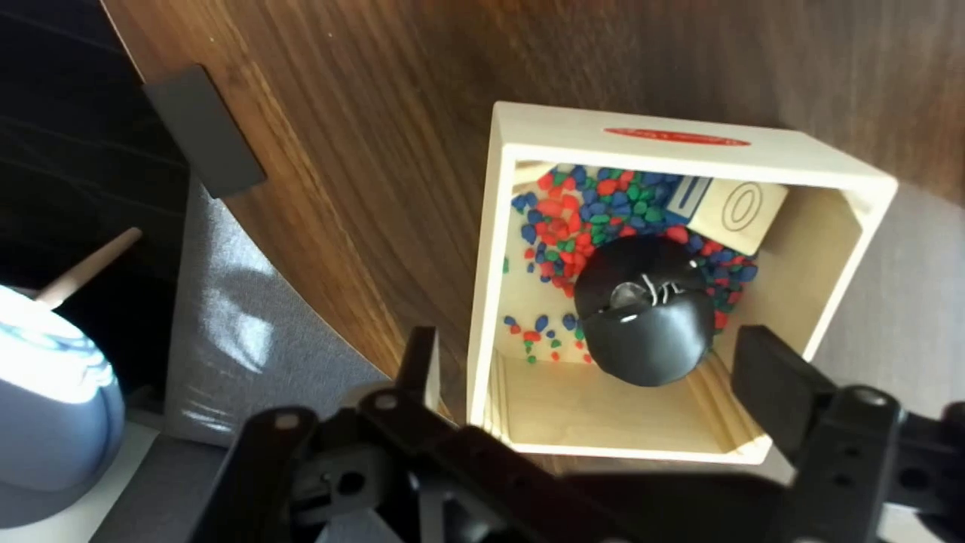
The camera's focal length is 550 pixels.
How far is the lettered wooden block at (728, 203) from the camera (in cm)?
20.6
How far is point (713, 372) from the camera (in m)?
0.275
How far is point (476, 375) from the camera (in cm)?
21.8
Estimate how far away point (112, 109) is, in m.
1.179
